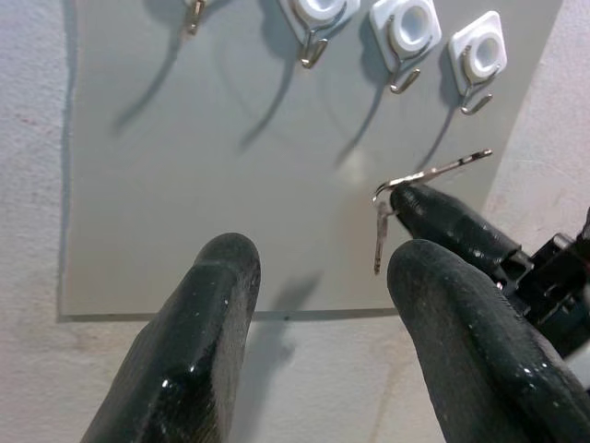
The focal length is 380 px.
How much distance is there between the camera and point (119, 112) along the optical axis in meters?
0.18

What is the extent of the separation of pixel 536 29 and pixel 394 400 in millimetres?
332

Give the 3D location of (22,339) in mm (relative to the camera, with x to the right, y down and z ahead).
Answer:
(-154, 66, 208)

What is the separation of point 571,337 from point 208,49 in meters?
0.21

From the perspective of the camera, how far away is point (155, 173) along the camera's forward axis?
200 millimetres

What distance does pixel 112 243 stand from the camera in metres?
0.20

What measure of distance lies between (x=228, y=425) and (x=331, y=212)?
0.613 ft

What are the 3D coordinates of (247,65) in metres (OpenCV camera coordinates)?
(-0.027, -0.084, 0.199)

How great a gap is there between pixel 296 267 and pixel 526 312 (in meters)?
0.14

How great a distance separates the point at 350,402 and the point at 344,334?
82 millimetres

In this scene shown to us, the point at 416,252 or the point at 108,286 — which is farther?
the point at 108,286

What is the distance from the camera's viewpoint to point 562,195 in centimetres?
34.4

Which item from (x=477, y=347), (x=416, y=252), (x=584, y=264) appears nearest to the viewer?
(x=477, y=347)

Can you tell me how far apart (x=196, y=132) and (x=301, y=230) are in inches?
3.58

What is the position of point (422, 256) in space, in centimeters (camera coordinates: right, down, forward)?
(3.0, 0.8, 9.0)

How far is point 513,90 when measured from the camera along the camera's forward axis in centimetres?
27.2

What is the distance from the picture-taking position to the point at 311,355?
0.30m

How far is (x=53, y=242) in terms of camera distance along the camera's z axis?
0.640 ft

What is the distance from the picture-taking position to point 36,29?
0.16m

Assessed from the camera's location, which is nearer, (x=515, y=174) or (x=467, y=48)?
(x=467, y=48)

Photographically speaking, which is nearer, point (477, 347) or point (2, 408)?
point (477, 347)

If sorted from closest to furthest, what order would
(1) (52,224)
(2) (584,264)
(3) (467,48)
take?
(2) (584,264), (1) (52,224), (3) (467,48)

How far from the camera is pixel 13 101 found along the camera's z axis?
0.17 metres
